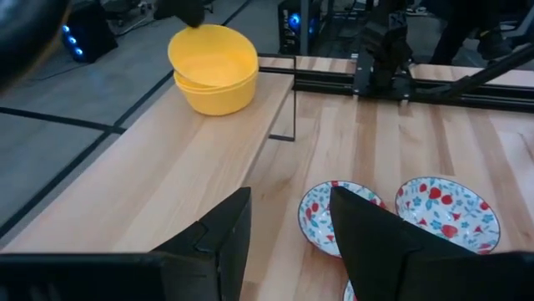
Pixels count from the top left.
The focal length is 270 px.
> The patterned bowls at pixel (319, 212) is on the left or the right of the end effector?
Right.
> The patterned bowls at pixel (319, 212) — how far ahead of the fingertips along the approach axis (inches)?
Roughly 10.0 inches.
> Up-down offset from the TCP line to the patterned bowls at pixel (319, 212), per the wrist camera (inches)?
Down: 6.5 inches.
